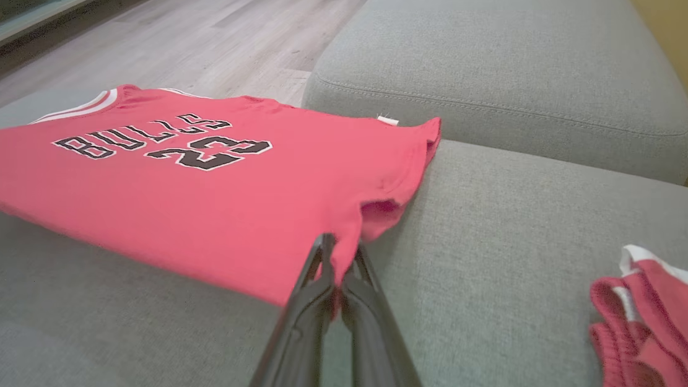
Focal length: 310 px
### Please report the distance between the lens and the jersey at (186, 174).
Approx. 22.1 cm.

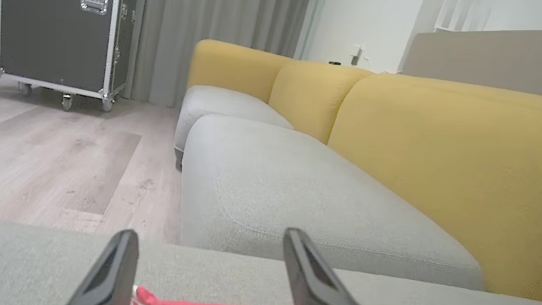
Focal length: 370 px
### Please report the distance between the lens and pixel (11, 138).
Approx. 159.3 cm.

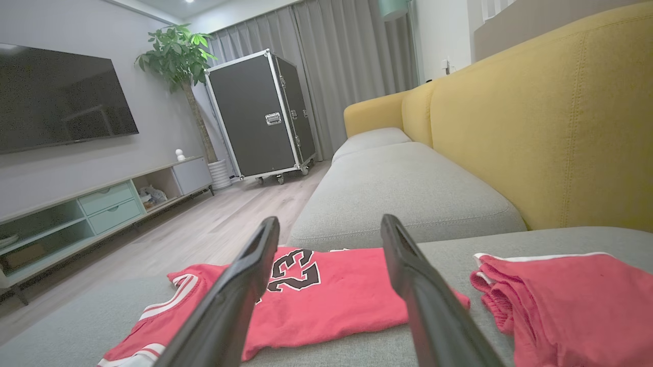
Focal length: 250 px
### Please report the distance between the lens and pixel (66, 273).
Approx. 164.3 cm.

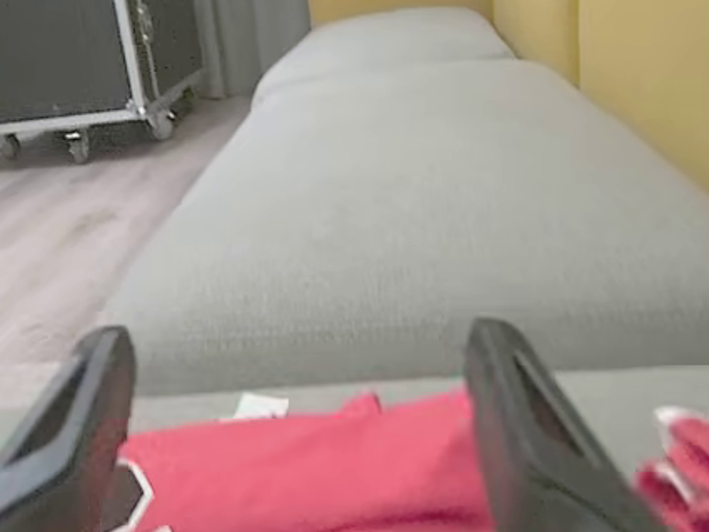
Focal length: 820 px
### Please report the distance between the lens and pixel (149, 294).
Approx. 65.0 cm.

